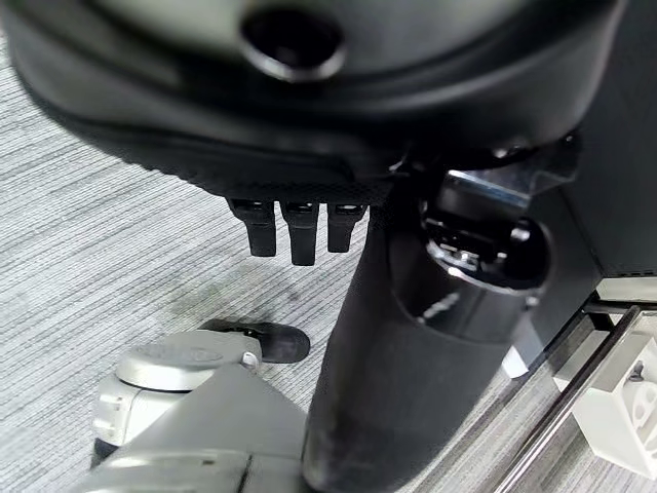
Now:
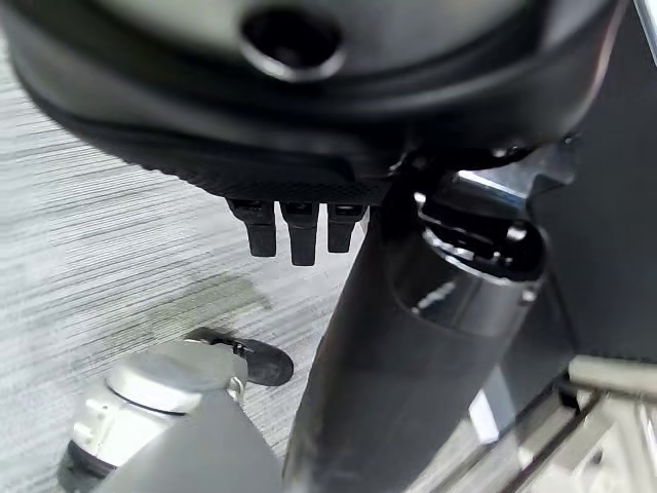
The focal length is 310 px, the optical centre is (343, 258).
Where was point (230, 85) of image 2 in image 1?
on the gripper
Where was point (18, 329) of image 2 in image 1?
[36, 354]
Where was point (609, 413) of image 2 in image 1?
[645, 329]
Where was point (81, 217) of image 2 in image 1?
[67, 234]
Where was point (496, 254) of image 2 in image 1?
on the gripper
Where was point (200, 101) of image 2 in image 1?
on the gripper
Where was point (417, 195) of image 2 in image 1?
moved
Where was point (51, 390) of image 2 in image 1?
[82, 405]
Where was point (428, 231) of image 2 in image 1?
moved
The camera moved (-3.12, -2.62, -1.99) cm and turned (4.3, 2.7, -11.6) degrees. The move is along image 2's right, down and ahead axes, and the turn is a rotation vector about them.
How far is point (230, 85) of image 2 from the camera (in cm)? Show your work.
In image 1: it moves with the camera, so can't triangulate
Depth by eye ≈ 5.1 cm
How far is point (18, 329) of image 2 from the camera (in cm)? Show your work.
In image 1: (36, 354)
Lens distortion: small
Without the rotation = (36, 354) rotated by (-4.3, -2.7, 11.6) degrees = (-18, 315)
Shift in x = -18 − 18 = -36 px
Pixels from centre = -18 − 343 = -361 px
Depth = (focal length × move right − pixels from centre × move ahead) ÷ shift = (310 × (-3.12) − (-361) × (-1.99)) ÷ (-36) = (-967.2 − 718.39) ÷ (-36) = -1685.59 ÷ (-36) = 46.8 cm
